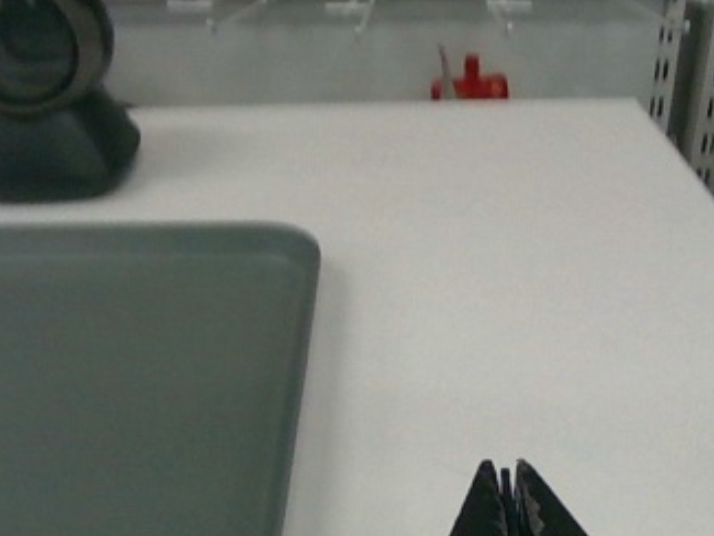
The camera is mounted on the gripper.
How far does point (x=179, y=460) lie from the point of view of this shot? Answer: 32.6 cm
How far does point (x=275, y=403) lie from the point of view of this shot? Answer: 35.2 cm
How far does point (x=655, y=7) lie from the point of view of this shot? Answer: 107.7 cm
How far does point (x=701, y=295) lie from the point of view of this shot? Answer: 42.3 cm
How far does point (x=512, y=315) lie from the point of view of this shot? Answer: 41.4 cm
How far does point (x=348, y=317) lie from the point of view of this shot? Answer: 41.5 cm
